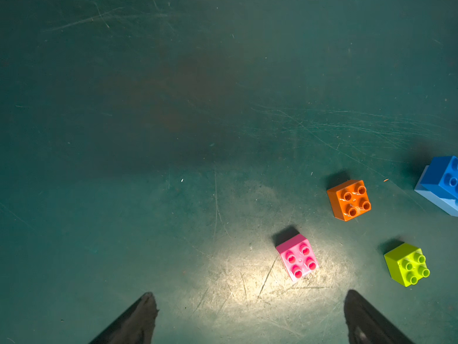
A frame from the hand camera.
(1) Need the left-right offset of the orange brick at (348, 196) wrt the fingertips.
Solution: Right: 9.9 cm
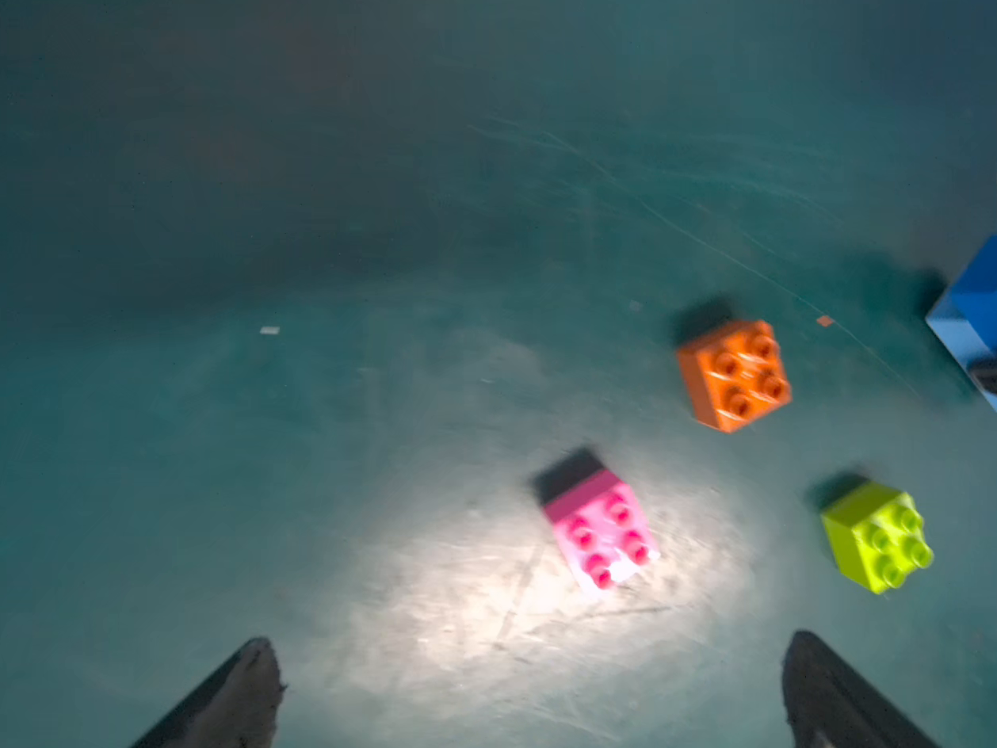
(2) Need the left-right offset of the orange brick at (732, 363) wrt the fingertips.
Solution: Right: 7.6 cm
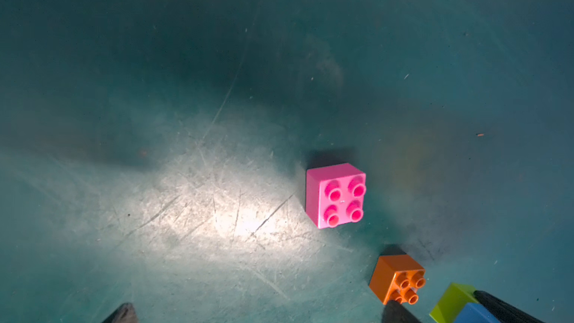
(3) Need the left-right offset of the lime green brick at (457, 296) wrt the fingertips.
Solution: Right: 14.5 cm
